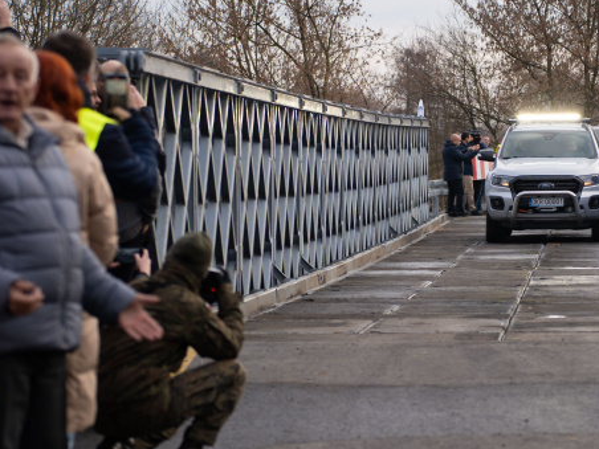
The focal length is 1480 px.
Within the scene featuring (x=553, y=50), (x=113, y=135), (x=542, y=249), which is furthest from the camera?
(x=553, y=50)

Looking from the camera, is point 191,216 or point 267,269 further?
point 267,269

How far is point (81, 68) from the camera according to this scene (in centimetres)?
612

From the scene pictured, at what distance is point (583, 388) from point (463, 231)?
68.6 feet

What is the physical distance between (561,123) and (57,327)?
2402 cm

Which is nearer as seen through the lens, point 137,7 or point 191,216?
point 191,216

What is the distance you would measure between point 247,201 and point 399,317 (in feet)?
6.62

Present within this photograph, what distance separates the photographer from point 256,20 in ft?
103

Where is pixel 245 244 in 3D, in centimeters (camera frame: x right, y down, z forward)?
(-53, 20, 1477)

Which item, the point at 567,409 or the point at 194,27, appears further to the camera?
the point at 194,27

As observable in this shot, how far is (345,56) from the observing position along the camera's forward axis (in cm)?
3209

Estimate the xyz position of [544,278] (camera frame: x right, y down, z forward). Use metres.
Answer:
(3.04, 0.68, 18.24)

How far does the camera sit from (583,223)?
2507cm

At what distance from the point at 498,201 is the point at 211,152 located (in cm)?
1276

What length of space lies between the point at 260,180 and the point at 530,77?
38.3 m

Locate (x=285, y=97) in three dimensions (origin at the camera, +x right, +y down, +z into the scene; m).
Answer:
(-0.15, -1.41, 16.44)

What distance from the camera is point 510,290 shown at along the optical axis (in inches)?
653

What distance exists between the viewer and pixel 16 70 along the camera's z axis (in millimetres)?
4660

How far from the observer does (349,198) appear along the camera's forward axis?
2121cm

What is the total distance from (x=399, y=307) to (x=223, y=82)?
3.09 meters

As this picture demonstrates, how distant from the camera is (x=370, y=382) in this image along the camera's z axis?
9.56 m

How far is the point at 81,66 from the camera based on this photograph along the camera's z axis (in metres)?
6.11

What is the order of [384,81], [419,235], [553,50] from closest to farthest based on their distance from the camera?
1. [419,235]
2. [384,81]
3. [553,50]
